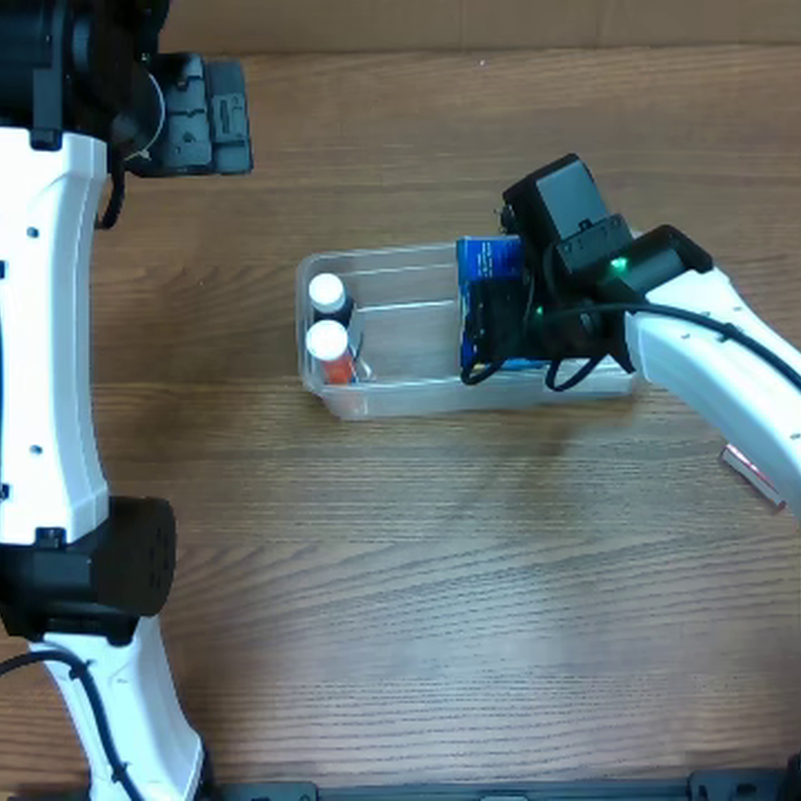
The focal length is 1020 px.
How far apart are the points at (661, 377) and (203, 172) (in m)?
0.300
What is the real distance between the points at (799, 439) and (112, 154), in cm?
38.9
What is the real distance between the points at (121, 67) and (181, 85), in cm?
14.0
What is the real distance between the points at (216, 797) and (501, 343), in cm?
38.2
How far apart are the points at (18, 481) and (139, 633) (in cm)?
14.6
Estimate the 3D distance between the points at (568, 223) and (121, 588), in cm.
35.9
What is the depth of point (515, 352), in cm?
77.7
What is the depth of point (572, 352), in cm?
79.2
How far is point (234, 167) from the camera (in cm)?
61.9
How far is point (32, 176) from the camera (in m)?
0.418
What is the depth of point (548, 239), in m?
0.684
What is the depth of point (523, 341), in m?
0.780
